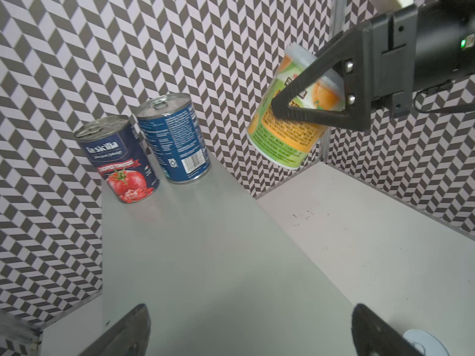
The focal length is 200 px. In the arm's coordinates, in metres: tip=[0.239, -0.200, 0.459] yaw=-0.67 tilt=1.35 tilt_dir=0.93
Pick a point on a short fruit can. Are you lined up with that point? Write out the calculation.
Short fruit can: at (279, 144)
Where the gripper would land if lowered straight down: below the picture
Error right in the picture ≈ 0.038 m
Error up in the picture ≈ 0.158 m
Picture right, in the arm's axes = (cos(yaw), sin(yaw)) = (cos(-0.67), sin(-0.67)) = (0.784, -0.621)
Picture up, in the arm's axes = (-sin(yaw), cos(yaw)) = (0.621, 0.784)
Move = error right * picture right + error up * picture up = 0.038 * (0.784, -0.621) + 0.158 * (0.621, 0.784) = (0.128, 0.100) m
Goal = tip + move = (0.239, -0.200) + (0.128, 0.100) = (0.367, -0.100) m
Distance to move = sqrt(0.128^2 + 0.100^2) = 0.162 m
Lined up (within 0.02 m)? 0.162 >= 0.02, so no
